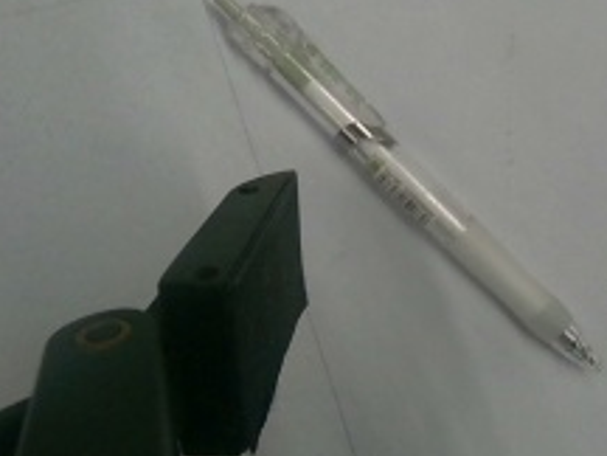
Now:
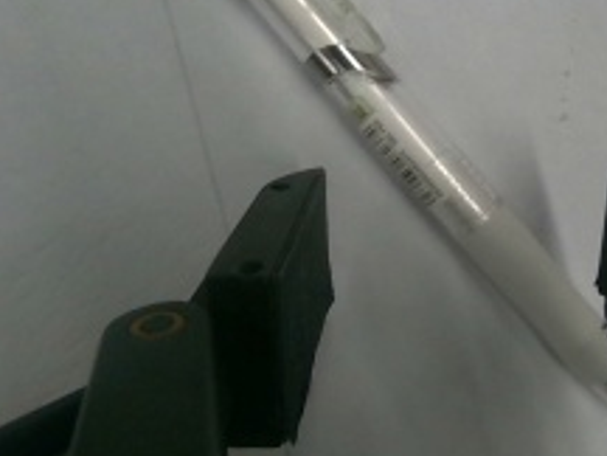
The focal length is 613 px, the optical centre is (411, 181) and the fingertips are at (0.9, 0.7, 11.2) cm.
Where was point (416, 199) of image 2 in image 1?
[416, 222]
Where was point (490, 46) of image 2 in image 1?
[455, 117]
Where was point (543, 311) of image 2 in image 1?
[509, 292]
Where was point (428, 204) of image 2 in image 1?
[424, 223]
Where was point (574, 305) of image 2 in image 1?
[530, 287]
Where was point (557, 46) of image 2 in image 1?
[500, 115]
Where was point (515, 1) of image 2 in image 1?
[469, 87]
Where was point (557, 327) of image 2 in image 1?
[522, 304]
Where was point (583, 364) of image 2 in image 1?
[540, 327]
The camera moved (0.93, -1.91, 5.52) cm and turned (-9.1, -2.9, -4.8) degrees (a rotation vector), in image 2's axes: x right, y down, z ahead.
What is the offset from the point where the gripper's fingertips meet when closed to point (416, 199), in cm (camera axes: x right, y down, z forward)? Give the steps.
In image 1: (416, 222)
Lens distortion: small
Without the rotation = (416, 222) rotated by (9.1, 2.9, 4.8) degrees = (448, 126)
Disparity in y = 126 - 199 = -73 px
Pixels from centre = 126 - 181 = -55 px
Depth = (focal length * move down - pixels from centre * move ahead) / disparity = (613 * (-1.91) - (-55) * 5.52) / (-73) = (-1170.83 - (-303.6)) / (-73) = -867.23 / (-73) = 11.9 cm
Right of the camera = (x - centre x) * depth / focal length = (416 - 411) * 11.9 / 613 = 0.1 cm
Down from the camera = (y - centre y) * depth / focal length = (199 - 181) * 11.9 / 613 = 0.3 cm
From the fingertips = (right, down, depth) - fingertips = (0.1, 0.3, 11.9) - (0.9, 0.7, 11.2) = (-0.8, -0.4, 0.7) cm
Is that point where the fingertips would close? maybe
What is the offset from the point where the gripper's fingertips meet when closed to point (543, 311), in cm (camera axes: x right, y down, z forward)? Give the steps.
In image 1: (509, 292)
Lens distortion: small
Without the rotation = (509, 292) rotated by (9.1, 2.9, 4.8) degrees = (534, 203)
Disparity in y = 203 - 311 = -108 px
Pixels from centre = 203 - 181 = 22 px
Depth = (focal length * move down - pixels from centre * move ahead) / disparity = (613 * (-1.91) - 22 * 5.52) / (-108) = (-1170.83 - 121.44) / (-108) = -1292.27 / (-108) = 12.0 cm
Right of the camera = (x - centre x) * depth / focal length = (543 - 411) * 12.0 / 613 = 2.6 cm
Down from the camera = (y - centre y) * depth / focal length = (311 - 181) * 12.0 / 613 = 2.5 cm
From the fingertips = (right, down, depth) - fingertips = (2.6, 2.5, 12.0) - (0.9, 0.7, 11.2) = (1.7, 1.8, 0.8) cm
Is that point where the fingertips would close? no
